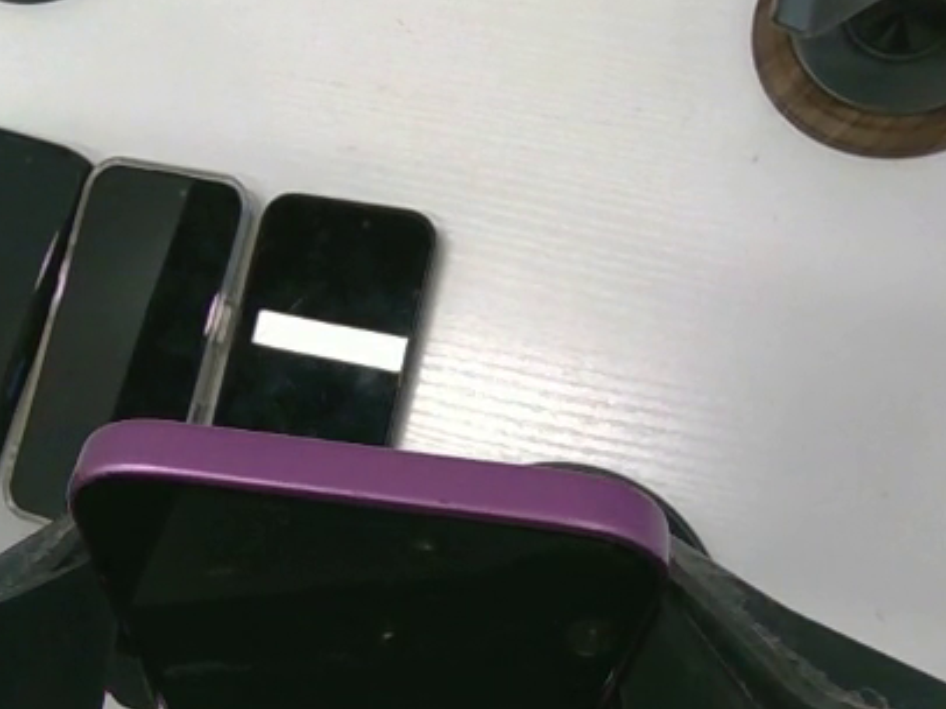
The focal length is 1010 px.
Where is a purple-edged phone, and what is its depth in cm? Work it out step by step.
Location: (387, 600)
Opposite edges: (117, 611), (618, 674)
Span in pixels = sqrt((618 - 117)^2 + (674 - 611)^2) = 505 px
True span: about 6.7 cm
Depth = focal length * true span / span in pixels = 1010 * 6.7 / 505 = 13.4 cm
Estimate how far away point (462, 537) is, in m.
0.111
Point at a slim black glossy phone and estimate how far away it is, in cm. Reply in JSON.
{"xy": [126, 364], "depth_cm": 39.8}
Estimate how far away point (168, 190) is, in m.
0.402
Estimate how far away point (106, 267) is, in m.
0.405
